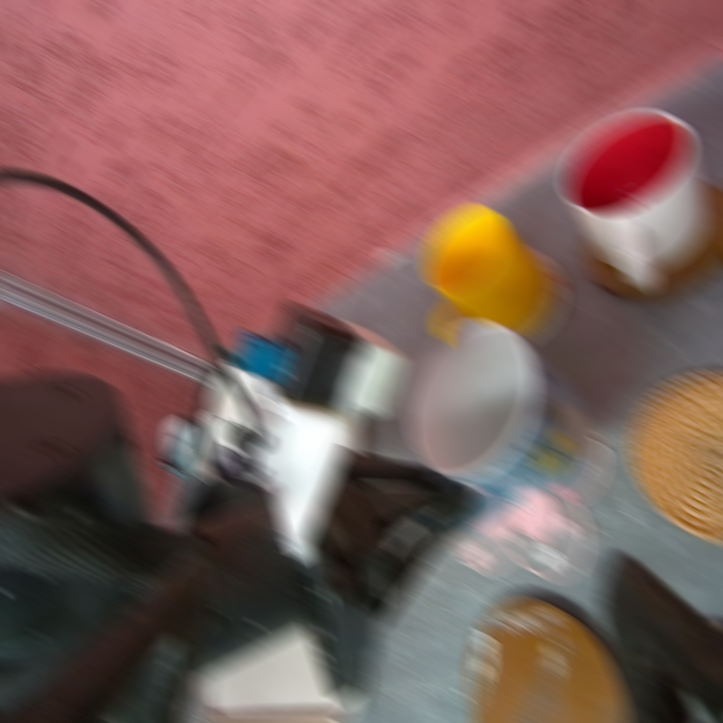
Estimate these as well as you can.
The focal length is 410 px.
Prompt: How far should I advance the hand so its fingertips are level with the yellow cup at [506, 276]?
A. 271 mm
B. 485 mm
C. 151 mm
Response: A.

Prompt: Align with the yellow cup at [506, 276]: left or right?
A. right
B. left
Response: A.

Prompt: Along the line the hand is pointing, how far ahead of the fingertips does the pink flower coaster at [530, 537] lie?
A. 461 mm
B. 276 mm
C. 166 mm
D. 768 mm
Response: C.

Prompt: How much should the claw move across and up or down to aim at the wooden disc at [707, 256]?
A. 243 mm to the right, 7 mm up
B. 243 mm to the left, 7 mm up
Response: A.

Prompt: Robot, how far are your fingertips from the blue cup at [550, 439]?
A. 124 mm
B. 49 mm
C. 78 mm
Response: A.

